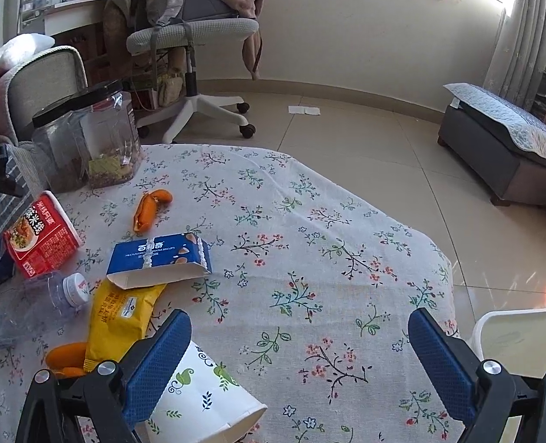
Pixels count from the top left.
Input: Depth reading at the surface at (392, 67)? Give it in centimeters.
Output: around 133.8 centimetres
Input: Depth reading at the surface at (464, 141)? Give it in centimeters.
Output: around 96.3 centimetres
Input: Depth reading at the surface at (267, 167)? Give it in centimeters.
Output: around 40.9 centimetres
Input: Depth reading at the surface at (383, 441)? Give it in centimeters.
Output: around 13.3 centimetres
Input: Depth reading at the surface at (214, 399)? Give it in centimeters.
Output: around 13.3 centimetres
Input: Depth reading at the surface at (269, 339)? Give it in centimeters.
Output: around 20.5 centimetres
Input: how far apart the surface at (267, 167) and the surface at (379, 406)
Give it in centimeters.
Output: around 35.0 centimetres
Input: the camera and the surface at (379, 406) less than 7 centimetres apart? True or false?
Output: false
